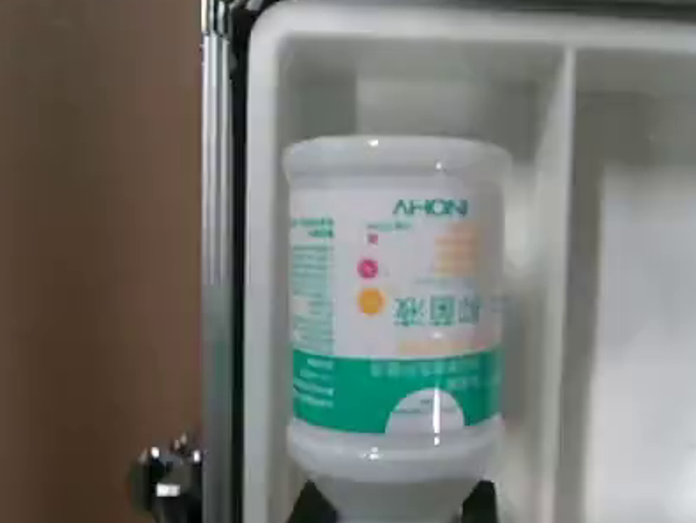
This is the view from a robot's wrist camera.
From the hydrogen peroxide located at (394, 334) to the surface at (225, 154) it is 5.8 centimetres.
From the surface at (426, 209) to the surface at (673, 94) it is 9.7 centimetres.
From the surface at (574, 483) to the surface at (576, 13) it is 12.5 centimetres.
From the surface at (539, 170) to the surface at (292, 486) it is 9.8 centimetres.
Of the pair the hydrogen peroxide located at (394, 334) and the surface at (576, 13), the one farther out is the surface at (576, 13).
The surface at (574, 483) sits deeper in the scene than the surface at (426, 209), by 6.4 centimetres.
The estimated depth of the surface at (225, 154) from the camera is 15.3 centimetres.
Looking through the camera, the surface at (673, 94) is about 17.5 centimetres away.
